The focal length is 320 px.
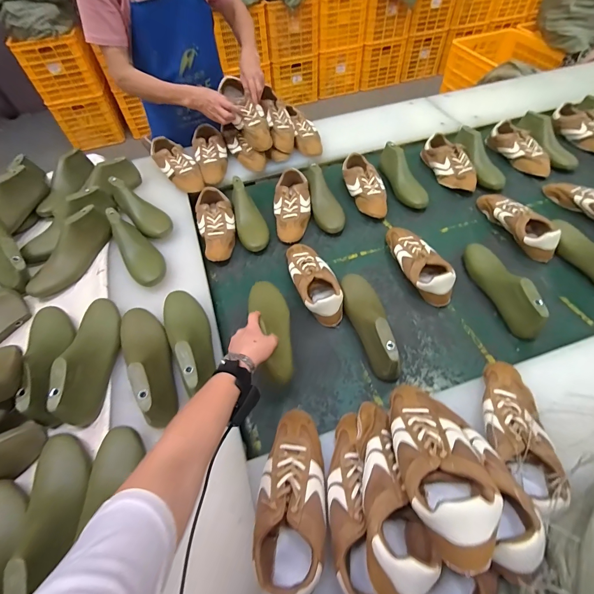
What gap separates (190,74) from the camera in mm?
1087

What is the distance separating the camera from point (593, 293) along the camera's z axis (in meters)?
0.796

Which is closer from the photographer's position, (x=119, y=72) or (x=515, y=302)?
(x=515, y=302)

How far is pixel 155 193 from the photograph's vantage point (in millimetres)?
1043

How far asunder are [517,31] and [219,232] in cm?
219.0

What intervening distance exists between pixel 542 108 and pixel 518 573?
5.008 feet

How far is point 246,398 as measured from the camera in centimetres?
51.8

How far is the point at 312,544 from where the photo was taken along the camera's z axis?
45.5cm

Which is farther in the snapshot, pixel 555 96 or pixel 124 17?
pixel 555 96

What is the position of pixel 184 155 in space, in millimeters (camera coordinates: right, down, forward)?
(-368, -464, 1067)

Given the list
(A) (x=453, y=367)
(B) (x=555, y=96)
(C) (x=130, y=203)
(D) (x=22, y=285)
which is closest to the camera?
(A) (x=453, y=367)

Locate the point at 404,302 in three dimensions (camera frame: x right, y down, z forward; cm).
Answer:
(26.4, 1.3, 79.9)

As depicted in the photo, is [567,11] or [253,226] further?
[567,11]

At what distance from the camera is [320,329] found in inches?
30.54

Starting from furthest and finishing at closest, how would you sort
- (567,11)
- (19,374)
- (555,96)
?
(567,11)
(555,96)
(19,374)

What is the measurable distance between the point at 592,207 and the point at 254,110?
1.043 metres

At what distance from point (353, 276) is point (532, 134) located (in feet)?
3.030

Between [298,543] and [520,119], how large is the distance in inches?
58.06

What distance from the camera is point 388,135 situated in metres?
1.207

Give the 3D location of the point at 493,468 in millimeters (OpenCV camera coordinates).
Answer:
(280, 244, 462)

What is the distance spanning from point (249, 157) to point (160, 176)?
30.4 cm

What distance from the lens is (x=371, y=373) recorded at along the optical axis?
2.321ft

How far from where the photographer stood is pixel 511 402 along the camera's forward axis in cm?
57.6
